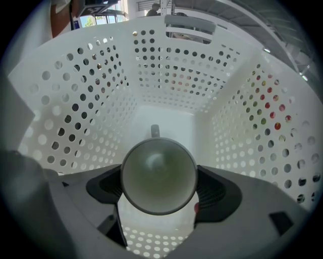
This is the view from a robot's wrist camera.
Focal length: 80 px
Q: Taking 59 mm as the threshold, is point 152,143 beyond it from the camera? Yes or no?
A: yes
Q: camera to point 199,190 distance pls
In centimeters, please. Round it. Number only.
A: 6
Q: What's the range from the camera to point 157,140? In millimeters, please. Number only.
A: 81
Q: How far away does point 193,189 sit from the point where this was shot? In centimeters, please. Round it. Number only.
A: 6
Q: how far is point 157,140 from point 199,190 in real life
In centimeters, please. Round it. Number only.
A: 7
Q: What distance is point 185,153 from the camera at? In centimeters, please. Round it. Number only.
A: 8
